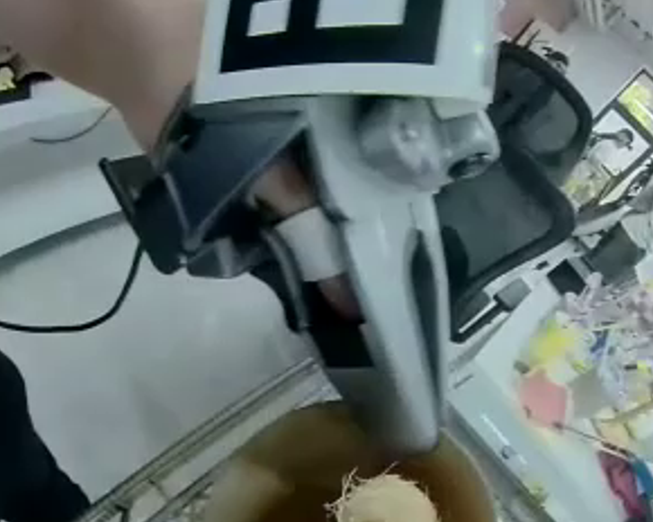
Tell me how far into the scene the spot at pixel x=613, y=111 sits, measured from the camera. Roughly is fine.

Looks like 3500 mm.

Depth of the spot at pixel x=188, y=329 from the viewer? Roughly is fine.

The spot at pixel x=188, y=329 sits about 1215 mm away.

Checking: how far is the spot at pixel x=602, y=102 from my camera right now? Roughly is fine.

Depth: 3484 mm.

